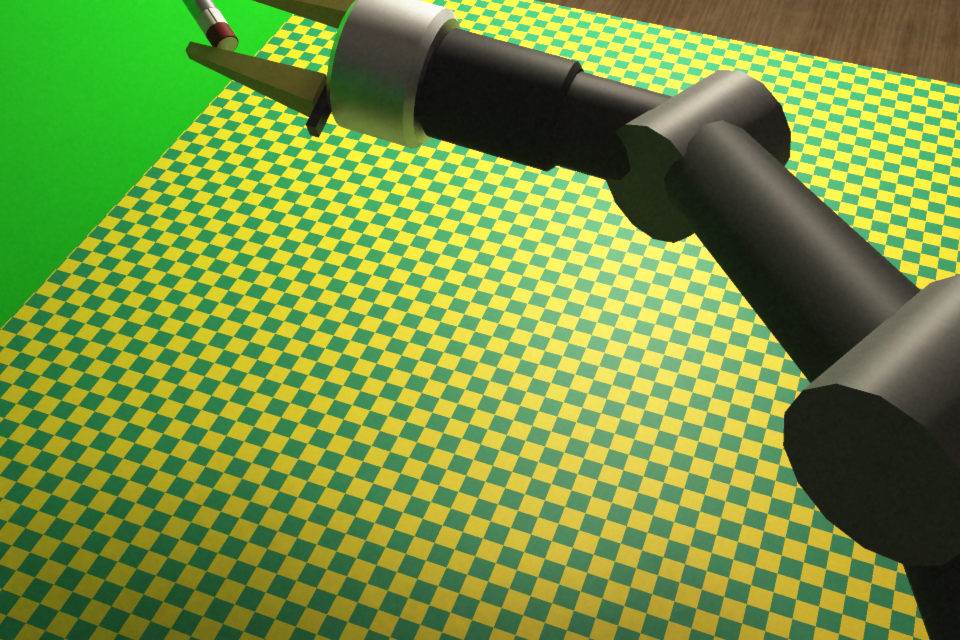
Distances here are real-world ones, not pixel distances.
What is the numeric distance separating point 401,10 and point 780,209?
236 millimetres

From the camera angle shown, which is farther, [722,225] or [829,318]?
[722,225]

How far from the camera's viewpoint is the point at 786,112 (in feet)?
2.967

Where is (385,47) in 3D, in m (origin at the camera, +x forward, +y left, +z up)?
(0.560, 0.048, 0.139)

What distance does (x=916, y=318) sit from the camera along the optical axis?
0.342 meters

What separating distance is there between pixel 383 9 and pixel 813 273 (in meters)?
0.282

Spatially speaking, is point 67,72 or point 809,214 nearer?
point 809,214

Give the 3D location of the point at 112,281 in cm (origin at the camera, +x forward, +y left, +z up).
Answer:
(76.6, 25.7, 2.7)

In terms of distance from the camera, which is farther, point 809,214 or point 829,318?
point 809,214

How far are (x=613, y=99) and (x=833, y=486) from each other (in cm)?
26.5

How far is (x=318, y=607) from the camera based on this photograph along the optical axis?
59.4cm

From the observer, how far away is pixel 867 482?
0.335 m

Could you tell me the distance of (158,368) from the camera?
0.711 metres

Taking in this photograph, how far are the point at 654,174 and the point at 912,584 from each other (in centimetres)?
24.6

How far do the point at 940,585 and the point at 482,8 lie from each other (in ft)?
2.546

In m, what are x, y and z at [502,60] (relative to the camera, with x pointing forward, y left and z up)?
(0.560, -0.011, 0.133)

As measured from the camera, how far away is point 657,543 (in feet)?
2.041

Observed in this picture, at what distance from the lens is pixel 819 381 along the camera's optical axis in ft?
1.100

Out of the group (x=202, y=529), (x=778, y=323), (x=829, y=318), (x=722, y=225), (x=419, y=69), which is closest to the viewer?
(x=829, y=318)

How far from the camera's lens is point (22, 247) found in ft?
2.410

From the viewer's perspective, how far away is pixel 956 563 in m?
0.341

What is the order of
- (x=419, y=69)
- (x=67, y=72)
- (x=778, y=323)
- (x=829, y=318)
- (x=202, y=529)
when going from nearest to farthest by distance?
(x=829, y=318), (x=778, y=323), (x=419, y=69), (x=202, y=529), (x=67, y=72)

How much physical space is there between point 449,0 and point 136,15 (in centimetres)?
33.2
